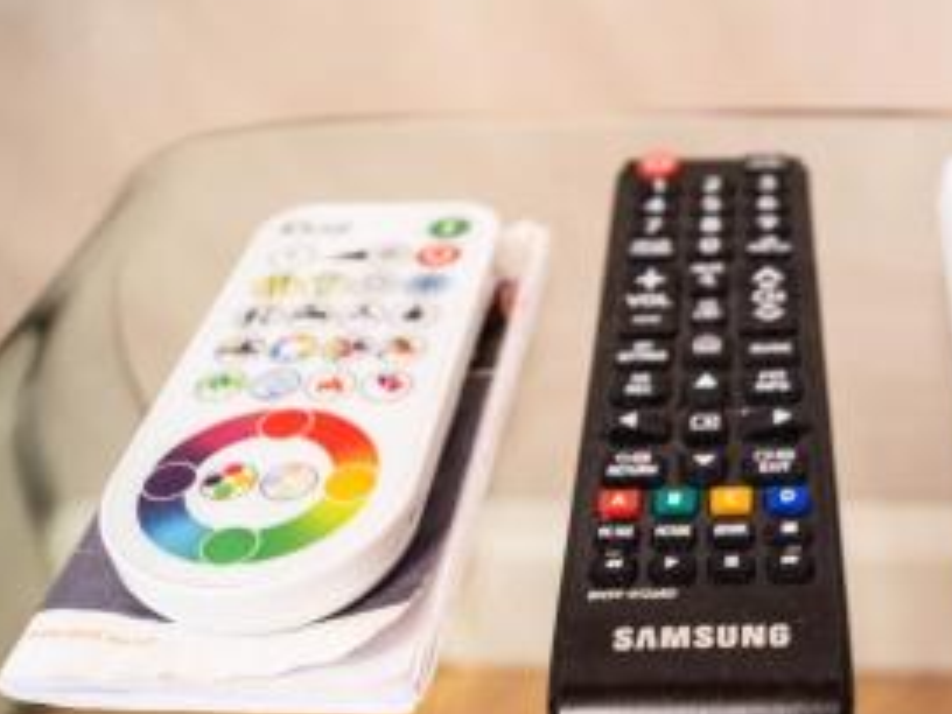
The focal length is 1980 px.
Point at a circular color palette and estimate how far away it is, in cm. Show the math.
Pixel: (239, 481)
Endpoints: (141, 519), (376, 456)
Apparent size = sqrt((376 - 141)^2 + (519 - 456)^2) = 243 px
Physical size ≈ 4.4 cm
Depth = focal length * physical size / apparent size = 1980 * 4.4 / 243 = 35.9 cm
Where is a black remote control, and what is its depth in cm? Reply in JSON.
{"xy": [701, 512], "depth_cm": 35.7}
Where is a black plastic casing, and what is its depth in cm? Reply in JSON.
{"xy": [701, 691], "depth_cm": 33.0}
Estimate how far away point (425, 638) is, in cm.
35.6
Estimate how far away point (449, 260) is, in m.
0.416
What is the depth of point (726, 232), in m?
0.427
